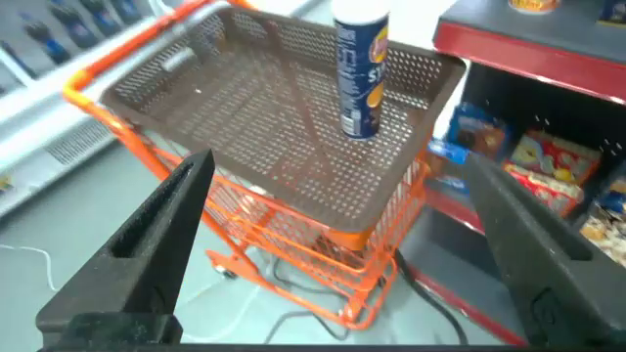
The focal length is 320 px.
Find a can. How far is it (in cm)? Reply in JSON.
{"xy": [362, 16], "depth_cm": 37.7}
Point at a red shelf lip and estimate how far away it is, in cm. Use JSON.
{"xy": [590, 74], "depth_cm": 41.5}
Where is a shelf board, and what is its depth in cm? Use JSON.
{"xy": [561, 49], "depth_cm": 42.5}
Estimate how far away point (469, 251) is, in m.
1.14
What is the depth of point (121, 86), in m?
0.60
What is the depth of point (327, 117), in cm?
58.8
